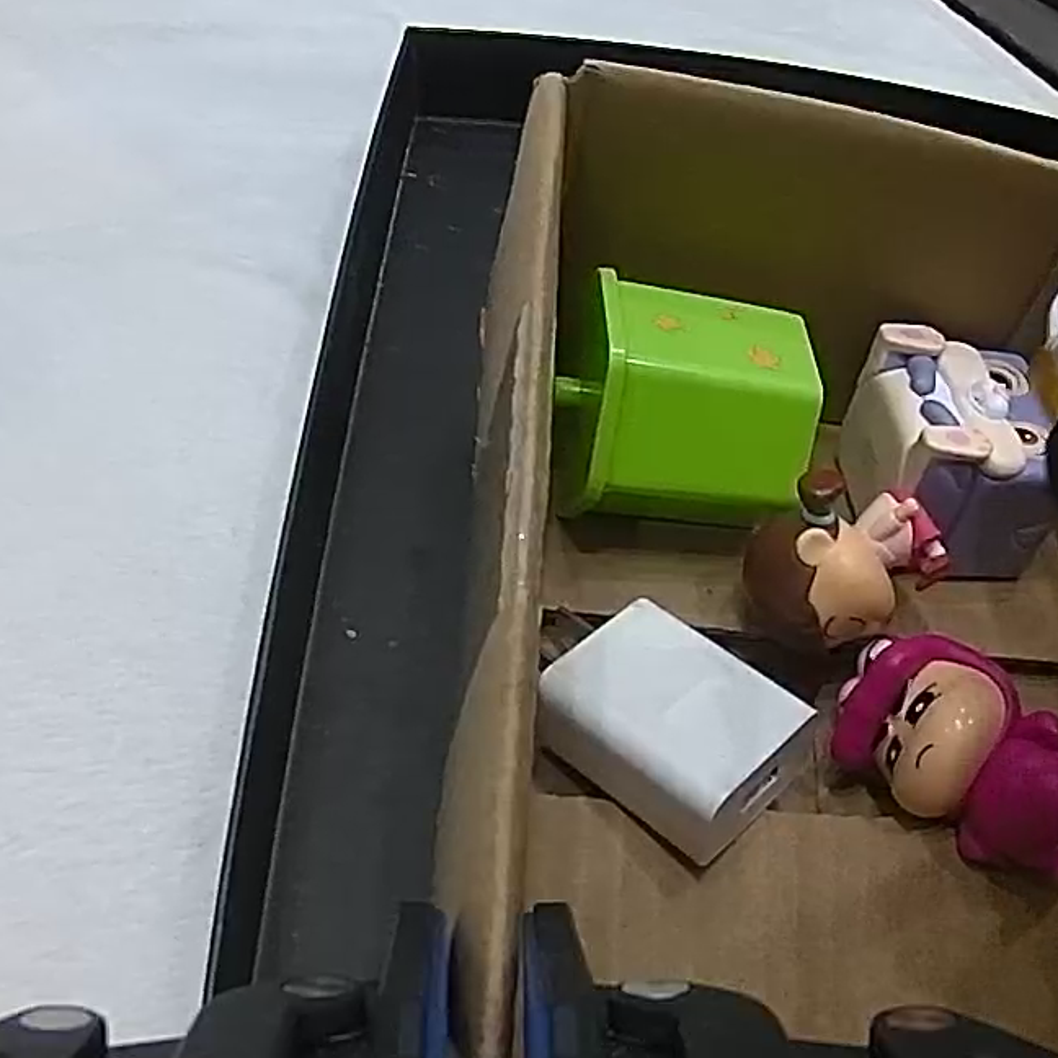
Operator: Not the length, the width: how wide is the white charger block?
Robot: about 4.8 cm
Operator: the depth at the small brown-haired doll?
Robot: about 23.3 cm
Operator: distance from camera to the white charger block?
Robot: about 22.4 cm
